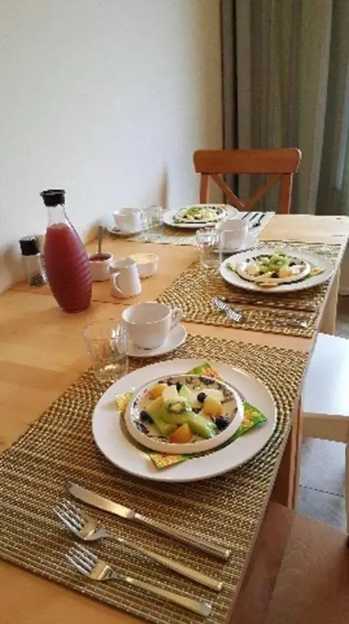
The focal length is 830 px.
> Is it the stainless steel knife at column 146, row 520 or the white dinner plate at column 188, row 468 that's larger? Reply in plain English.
The white dinner plate is physically larger.
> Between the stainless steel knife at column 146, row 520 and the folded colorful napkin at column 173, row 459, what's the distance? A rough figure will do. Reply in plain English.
My estimate is 11 cm.
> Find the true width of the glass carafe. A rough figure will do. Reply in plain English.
It measures about 8 cm.
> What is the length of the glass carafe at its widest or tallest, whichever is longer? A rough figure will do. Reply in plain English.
It's 24 cm long.
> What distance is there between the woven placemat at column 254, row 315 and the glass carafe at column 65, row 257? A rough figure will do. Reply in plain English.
~38 cm
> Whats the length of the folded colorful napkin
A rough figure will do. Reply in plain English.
Roughly 21 cm at its longest.
